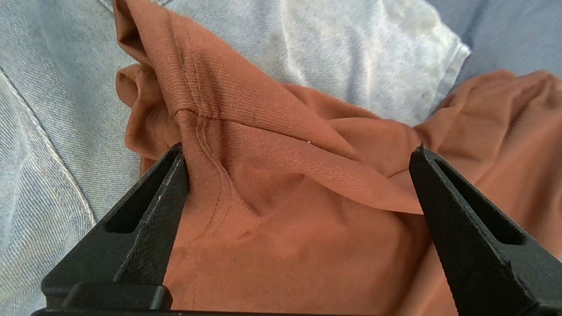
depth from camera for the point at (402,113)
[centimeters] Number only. 27
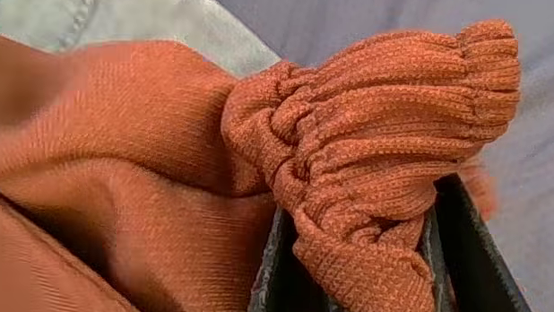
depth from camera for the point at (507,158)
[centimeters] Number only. 40
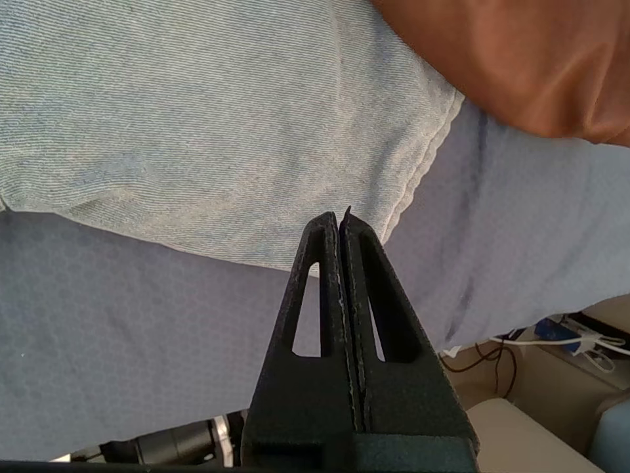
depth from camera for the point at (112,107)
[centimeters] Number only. 19
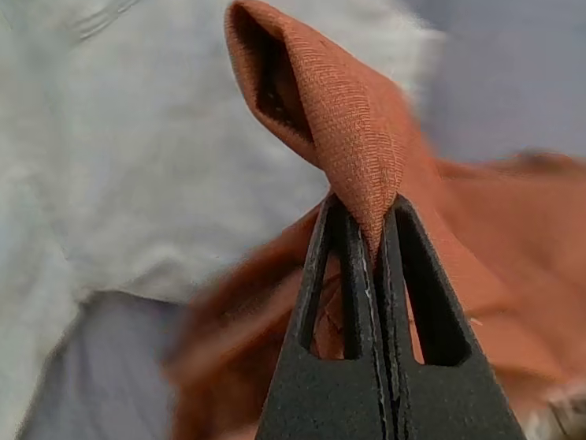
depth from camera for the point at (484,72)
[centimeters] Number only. 51
